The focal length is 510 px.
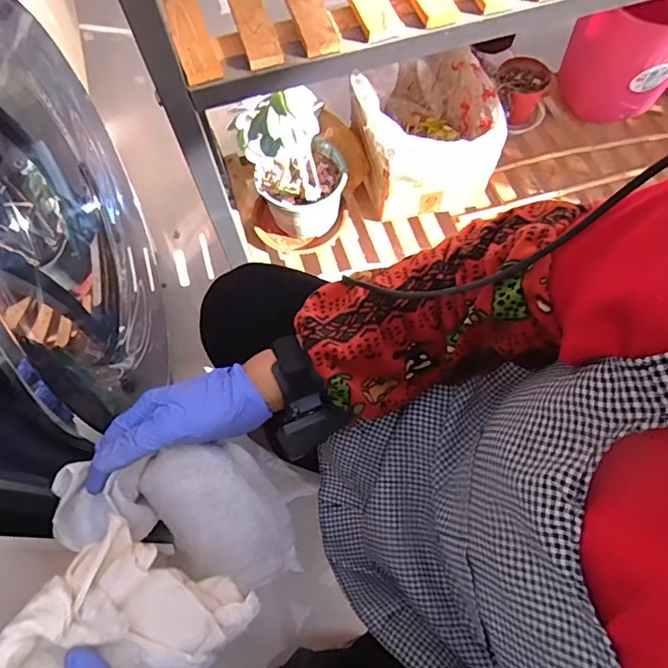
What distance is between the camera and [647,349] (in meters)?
0.226

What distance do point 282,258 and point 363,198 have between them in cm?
19.9

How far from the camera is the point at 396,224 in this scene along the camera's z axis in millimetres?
941

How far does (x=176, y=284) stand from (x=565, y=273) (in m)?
0.900

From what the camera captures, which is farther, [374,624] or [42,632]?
[374,624]

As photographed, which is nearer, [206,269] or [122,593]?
[122,593]

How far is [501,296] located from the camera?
343 mm

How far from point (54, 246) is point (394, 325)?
546 millimetres

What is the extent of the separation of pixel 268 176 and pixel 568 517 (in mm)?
769

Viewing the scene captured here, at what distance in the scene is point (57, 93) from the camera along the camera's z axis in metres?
0.633

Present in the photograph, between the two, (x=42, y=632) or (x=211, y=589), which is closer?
(x=42, y=632)

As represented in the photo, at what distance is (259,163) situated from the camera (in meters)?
0.860

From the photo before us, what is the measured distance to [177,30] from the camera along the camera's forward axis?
17.22 inches

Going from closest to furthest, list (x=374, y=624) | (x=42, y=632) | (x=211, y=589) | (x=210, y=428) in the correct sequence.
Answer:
(x=42, y=632)
(x=211, y=589)
(x=210, y=428)
(x=374, y=624)

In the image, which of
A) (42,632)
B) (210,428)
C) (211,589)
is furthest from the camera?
(210,428)

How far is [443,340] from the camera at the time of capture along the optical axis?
1.368 feet

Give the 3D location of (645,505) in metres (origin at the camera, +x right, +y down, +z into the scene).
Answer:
(0.138, 0.076, 0.224)

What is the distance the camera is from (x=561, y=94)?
999 millimetres

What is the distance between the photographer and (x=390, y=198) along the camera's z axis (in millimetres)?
886

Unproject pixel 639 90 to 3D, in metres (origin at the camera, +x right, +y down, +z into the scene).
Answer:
(0.558, -0.444, 0.925)

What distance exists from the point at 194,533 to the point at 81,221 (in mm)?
497

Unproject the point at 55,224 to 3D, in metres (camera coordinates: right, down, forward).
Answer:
(-0.386, -0.152, 0.701)

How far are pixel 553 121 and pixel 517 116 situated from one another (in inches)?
3.19
